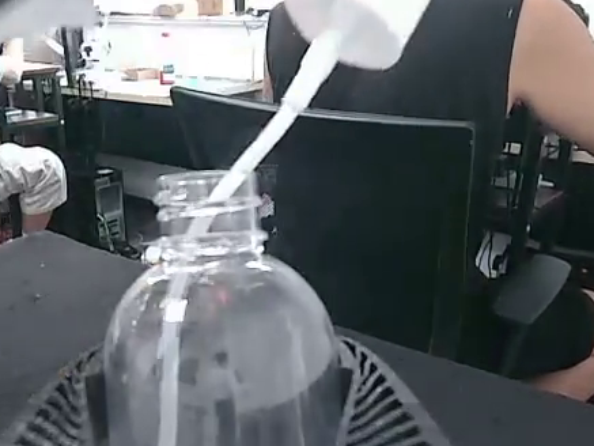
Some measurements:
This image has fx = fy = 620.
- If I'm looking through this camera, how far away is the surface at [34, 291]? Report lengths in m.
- It's roughly 0.663 metres from the lens.
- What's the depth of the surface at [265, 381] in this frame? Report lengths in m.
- Its depth is about 0.122 metres.
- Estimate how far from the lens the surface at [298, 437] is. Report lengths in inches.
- Somewhere near 4.9 inches.
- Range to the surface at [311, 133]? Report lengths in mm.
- 873 millimetres.
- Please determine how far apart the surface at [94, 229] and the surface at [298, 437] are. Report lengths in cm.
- 220.3 centimetres or so.
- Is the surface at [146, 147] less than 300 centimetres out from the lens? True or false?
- True
